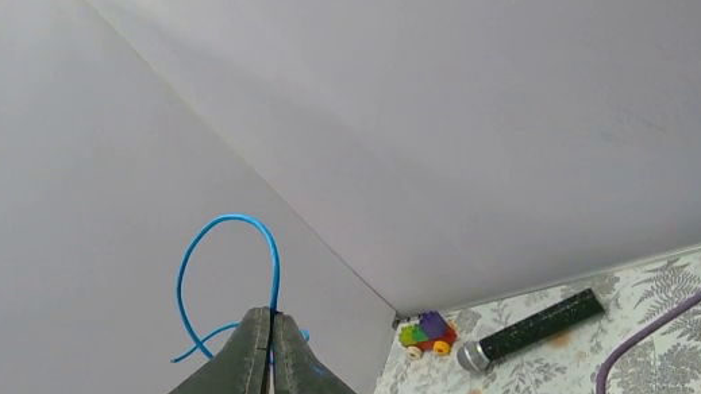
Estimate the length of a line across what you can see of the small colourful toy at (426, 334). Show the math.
Actual span ≈ 6.9 cm
Edge pixels: (418, 321), (438, 354)
Span in the image = √((438 − 418)² + (354 − 321)²) = 39 px
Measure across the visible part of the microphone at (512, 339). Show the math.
Actual span ≈ 22.5 cm
Edge pixels: (460, 362), (598, 302)
Span in the image = √((598 − 460)² + (362 − 302)²) = 150 px
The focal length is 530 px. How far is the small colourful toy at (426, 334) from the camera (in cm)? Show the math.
Depth = focal length × actual span / span in the image = 530 × 6.9 / 39 = 93.8 cm
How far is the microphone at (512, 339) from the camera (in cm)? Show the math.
Depth = focal length × actual span / span in the image = 530 × 22.5 / 150 = 79.5 cm
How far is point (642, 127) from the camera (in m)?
0.694
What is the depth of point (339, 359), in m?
1.040
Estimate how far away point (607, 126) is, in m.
0.712
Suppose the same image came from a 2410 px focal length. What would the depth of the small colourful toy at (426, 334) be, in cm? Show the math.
Depth = focal length × actual span / span in the image = 2410 × 6.9 / 39 = 426.4 cm
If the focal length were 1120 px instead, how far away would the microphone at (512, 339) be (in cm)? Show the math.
Depth = focal length × actual span / span in the image = 1120 × 22.5 / 150 = 168.0 cm
